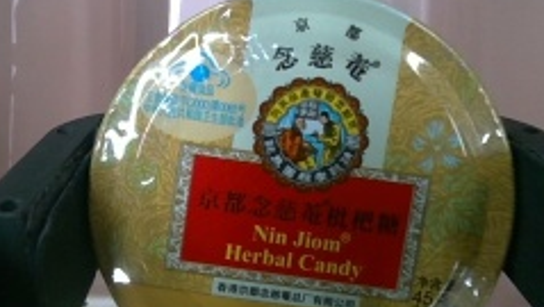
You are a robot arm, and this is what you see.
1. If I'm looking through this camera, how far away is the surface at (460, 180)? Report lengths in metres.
0.073 metres from the camera.
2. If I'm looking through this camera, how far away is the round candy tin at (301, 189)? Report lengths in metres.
0.071 metres from the camera.
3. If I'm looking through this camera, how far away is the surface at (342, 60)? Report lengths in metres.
0.070 metres from the camera.
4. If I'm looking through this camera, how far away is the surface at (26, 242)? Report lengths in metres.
0.061 metres from the camera.
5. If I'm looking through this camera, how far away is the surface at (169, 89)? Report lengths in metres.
0.069 metres from the camera.
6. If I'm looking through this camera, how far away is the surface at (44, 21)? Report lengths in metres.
0.218 metres from the camera.
